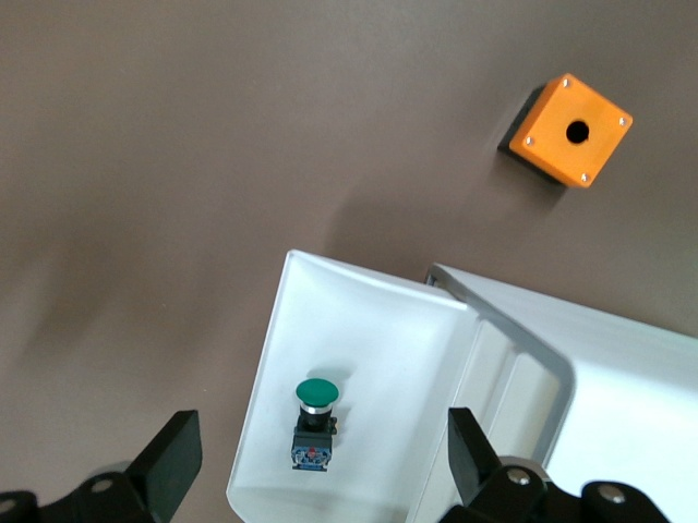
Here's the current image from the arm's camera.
If you swept your gaze across the photo from one side edge to the other, which edge, right or left, should you start from to reach the orange box @ (568, 130) as late as possible? left
A card covers exactly one half of the image, left or right. Which half must it be if the orange box @ (568, 130) is showing? left
